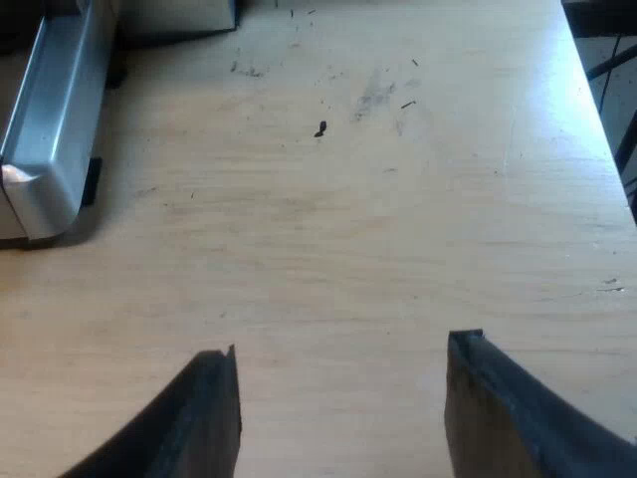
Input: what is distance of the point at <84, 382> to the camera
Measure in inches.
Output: 11.6 inches.
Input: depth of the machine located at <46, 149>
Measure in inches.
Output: 12.1 inches.
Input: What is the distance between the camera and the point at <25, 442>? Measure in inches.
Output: 11.2 inches.
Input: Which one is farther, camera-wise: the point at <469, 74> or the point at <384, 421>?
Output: The point at <469, 74>.
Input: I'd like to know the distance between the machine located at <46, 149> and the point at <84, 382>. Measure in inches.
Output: 4.6 inches.
